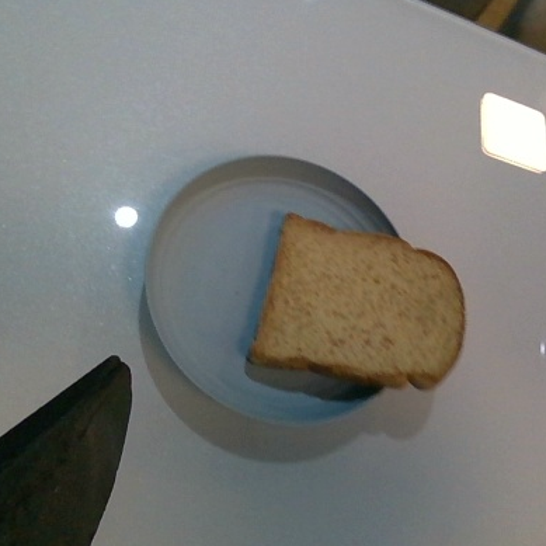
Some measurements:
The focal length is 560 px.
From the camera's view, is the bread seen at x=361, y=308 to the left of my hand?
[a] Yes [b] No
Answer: [b]
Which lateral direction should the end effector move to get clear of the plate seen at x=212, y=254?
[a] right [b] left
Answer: [a]
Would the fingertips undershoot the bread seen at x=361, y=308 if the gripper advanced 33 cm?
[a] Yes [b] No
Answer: [b]
